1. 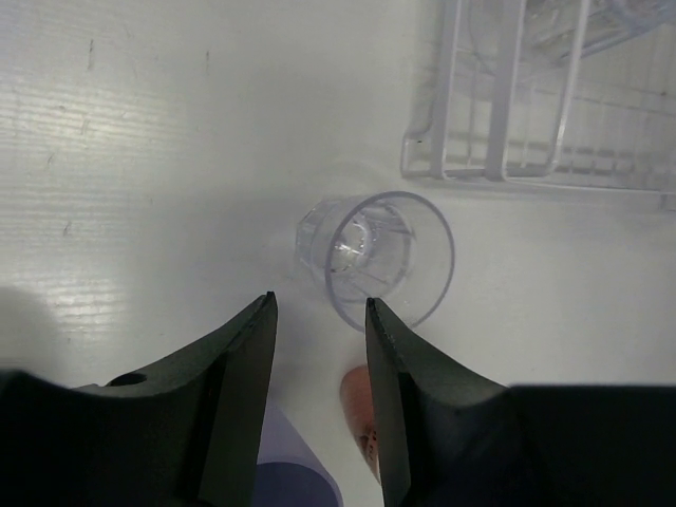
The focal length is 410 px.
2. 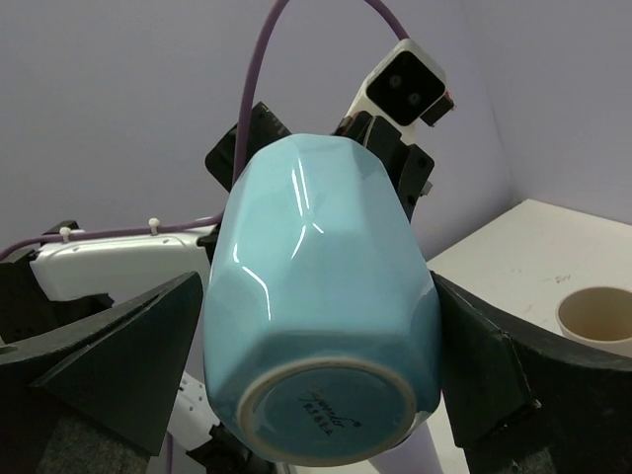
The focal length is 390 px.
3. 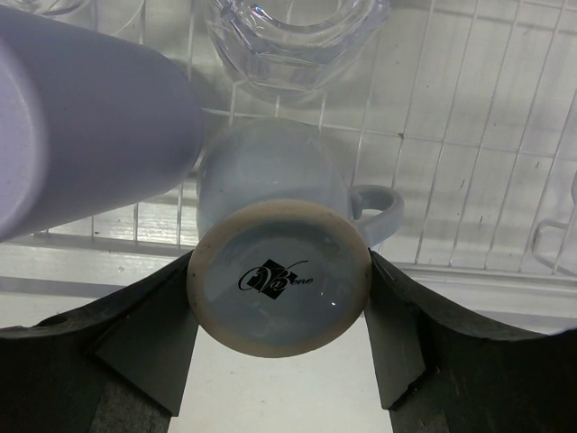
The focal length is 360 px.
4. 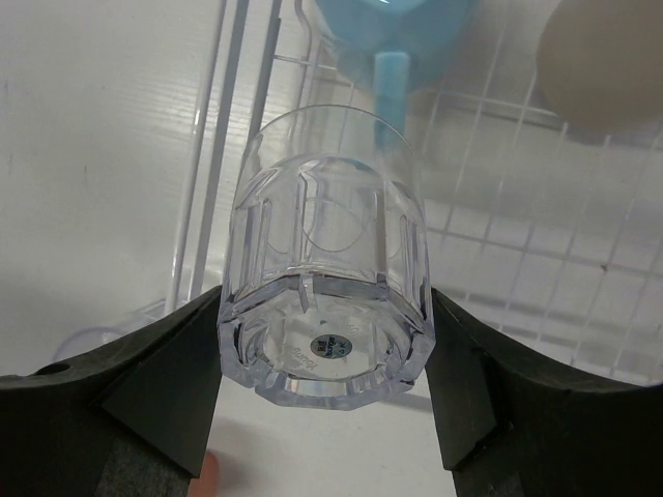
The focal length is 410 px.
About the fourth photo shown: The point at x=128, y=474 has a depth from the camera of 3.2 inches.
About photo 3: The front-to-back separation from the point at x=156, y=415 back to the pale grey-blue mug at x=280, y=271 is 0.8 inches.
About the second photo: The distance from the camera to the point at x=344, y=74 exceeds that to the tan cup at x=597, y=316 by 11.0 inches.
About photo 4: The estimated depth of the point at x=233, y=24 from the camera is 11.4 inches.
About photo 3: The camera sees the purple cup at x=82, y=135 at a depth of 3.6 inches.
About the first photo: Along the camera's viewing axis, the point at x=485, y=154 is 14.0 inches out.
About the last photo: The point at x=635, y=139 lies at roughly 11.0 inches from the camera.
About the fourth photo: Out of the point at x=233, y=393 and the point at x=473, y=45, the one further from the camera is the point at x=233, y=393.
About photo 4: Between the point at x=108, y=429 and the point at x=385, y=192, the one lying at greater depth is the point at x=385, y=192.
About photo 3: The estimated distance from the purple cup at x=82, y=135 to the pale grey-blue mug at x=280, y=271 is 2.7 inches.
